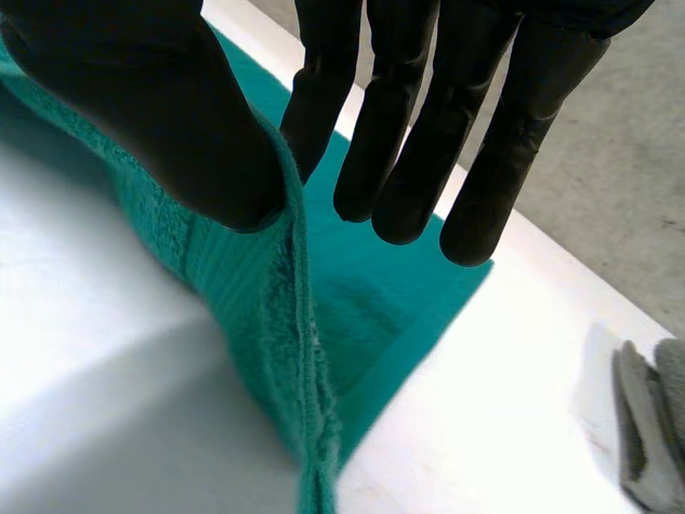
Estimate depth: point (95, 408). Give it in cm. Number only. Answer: 14.6
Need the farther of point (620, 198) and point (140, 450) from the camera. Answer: point (620, 198)
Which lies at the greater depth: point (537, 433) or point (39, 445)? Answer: point (537, 433)
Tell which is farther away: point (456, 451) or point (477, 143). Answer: point (477, 143)
